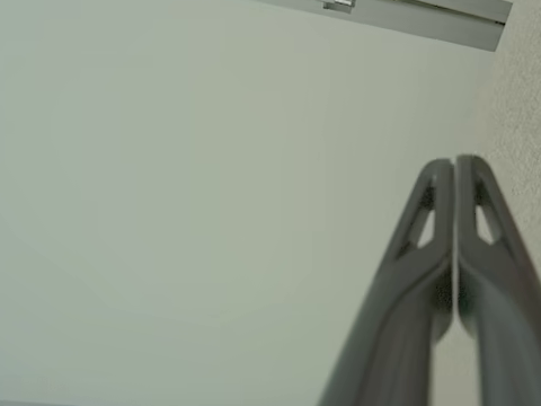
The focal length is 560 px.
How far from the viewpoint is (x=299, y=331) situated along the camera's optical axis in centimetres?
114.6

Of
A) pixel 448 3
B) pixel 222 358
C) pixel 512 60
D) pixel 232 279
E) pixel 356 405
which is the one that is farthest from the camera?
pixel 222 358

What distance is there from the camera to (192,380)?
4.196 ft

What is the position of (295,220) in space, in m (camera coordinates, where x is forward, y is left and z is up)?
(0.959, -0.044, -0.029)

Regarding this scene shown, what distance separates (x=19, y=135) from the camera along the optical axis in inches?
35.82

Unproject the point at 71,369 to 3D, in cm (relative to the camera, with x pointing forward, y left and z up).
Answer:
(124.6, 36.2, -31.1)

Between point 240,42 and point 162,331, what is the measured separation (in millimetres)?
629

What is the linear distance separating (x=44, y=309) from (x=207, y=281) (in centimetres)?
30.0

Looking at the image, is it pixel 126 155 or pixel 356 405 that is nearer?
pixel 356 405

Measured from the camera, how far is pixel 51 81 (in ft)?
2.767

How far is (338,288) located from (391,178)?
0.269 metres

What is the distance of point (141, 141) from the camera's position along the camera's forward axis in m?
0.889

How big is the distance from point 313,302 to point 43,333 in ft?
1.638

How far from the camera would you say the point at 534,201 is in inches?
10.86

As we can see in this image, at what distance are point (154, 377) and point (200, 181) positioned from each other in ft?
1.743

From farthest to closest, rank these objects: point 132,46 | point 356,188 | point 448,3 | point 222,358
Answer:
1. point 222,358
2. point 356,188
3. point 132,46
4. point 448,3

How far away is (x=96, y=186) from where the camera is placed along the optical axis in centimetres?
95.7

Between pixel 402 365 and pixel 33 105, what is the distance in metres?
0.887

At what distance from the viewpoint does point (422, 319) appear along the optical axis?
0.072 metres

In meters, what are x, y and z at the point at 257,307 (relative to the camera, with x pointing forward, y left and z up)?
(1.110, 0.017, -0.191)

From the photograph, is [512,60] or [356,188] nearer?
[512,60]

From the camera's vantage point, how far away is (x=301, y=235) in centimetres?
97.9

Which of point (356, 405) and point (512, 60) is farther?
point (512, 60)
